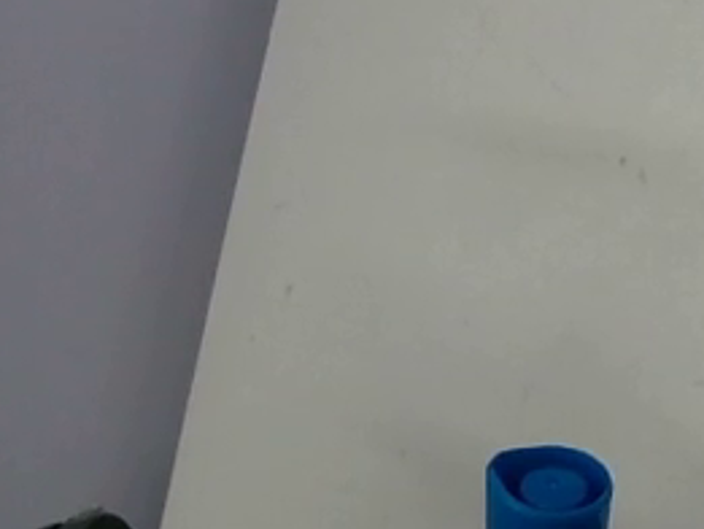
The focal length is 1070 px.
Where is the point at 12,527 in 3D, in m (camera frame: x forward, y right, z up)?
(0.630, -0.191, -0.151)

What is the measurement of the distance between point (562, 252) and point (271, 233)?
0.22 metres

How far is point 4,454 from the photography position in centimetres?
62.1

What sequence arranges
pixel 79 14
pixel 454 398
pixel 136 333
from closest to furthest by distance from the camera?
pixel 454 398 < pixel 79 14 < pixel 136 333

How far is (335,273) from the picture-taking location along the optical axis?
523 millimetres

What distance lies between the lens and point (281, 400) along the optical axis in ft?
1.78

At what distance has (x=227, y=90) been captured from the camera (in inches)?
25.43

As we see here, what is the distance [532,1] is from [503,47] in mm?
22

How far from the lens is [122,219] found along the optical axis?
2.070ft

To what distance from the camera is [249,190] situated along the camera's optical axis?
60.6 centimetres

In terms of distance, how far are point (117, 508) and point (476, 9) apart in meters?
0.37

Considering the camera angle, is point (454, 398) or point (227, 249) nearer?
point (454, 398)

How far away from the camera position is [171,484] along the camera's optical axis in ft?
2.06

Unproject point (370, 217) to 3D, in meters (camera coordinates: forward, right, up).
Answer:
(0.507, 0.010, 0.021)

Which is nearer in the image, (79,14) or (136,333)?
(79,14)

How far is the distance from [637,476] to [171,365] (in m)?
0.37

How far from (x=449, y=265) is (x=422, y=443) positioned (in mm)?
76

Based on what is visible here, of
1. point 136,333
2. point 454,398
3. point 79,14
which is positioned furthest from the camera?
point 136,333

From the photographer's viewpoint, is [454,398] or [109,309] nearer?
[454,398]

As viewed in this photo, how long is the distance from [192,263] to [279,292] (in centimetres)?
10.8

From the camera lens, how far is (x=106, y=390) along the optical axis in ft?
2.11

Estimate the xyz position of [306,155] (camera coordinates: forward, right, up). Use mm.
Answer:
(563, -21, 54)

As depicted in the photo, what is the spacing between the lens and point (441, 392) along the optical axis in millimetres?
443
